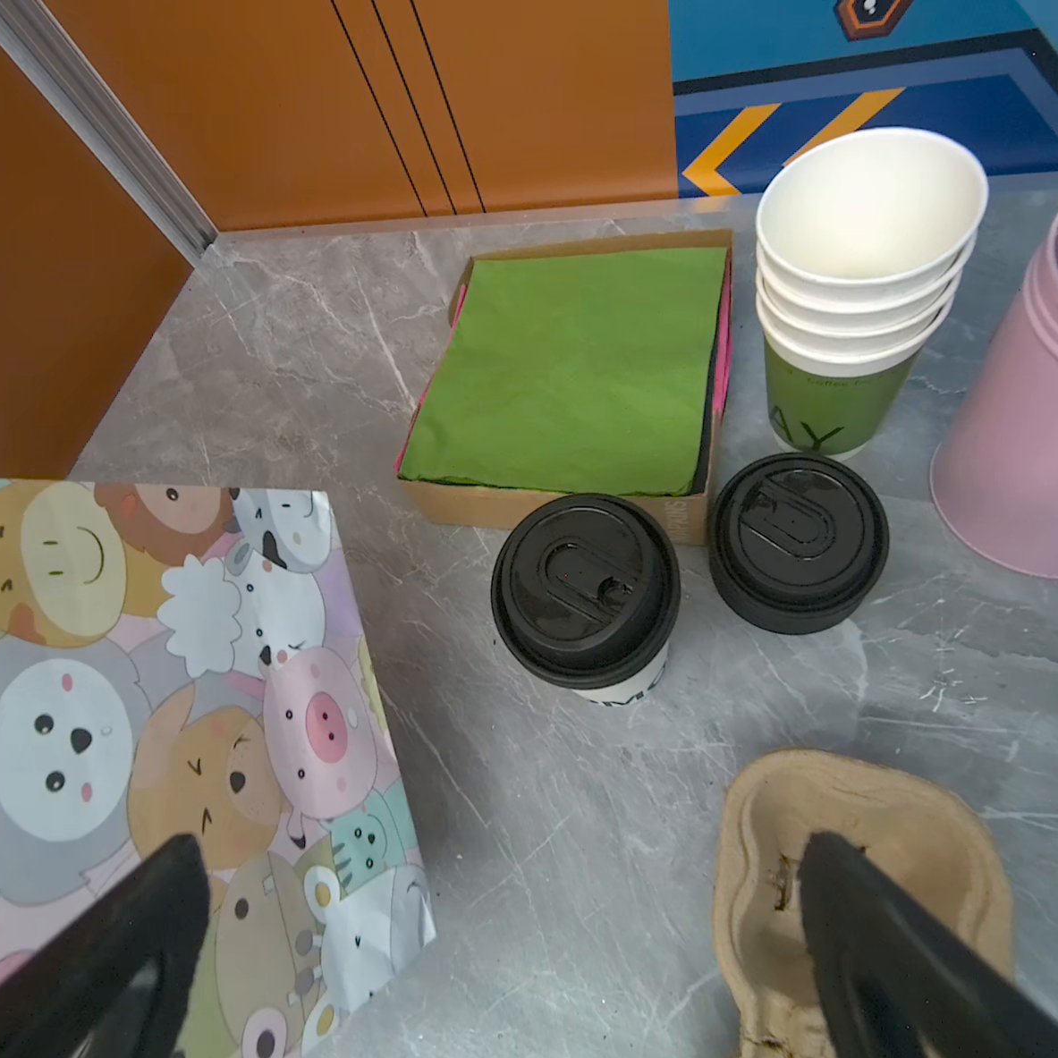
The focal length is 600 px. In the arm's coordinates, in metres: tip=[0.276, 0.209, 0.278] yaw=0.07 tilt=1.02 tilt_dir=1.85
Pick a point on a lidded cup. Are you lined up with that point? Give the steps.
Lidded cup: at (582, 586)
Where the gripper would land if lowered straight down: (667, 889)
Error right in the image ≈ -0.011 m
Error up in the image ≈ 0.108 m
Image right, in the arm's axes = (cos(yaw), sin(yaw)) = (cos(0.07), sin(0.07)) = (0.998, 0.070)
Image up, in the arm's axes = (-sin(yaw), cos(yaw)) = (-0.070, 0.998)
Move = error right × image right + error up × image up = -0.011 × (0.998, 0.070) + 0.108 × (-0.070, 0.998) = (-0.019, 0.107) m
Target = tip + move = (0.276, 0.209) + (-0.019, 0.107) = (0.257, 0.316) m
Length of the move = √((-0.019)² + 0.107²) = 0.109 m
Lined up (within 0.02 m)? 0.109 ≥ 0.02, so no
